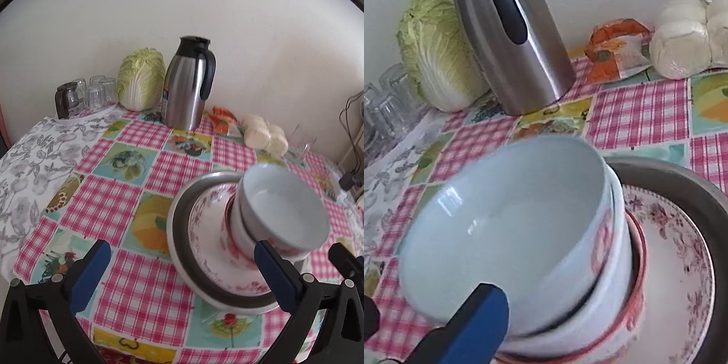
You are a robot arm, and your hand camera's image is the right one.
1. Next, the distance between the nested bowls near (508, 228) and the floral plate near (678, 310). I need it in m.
About 0.118 m.
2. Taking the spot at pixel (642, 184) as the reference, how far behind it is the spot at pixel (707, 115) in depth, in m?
About 0.100 m.
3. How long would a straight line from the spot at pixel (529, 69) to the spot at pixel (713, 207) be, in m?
About 0.363 m.
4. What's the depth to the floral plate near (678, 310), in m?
About 0.227 m.
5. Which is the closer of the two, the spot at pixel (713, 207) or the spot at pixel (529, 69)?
The spot at pixel (713, 207).
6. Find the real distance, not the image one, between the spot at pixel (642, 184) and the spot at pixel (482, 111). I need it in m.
About 0.420 m.
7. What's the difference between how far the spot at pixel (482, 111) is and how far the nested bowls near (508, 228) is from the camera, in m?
About 0.432 m.
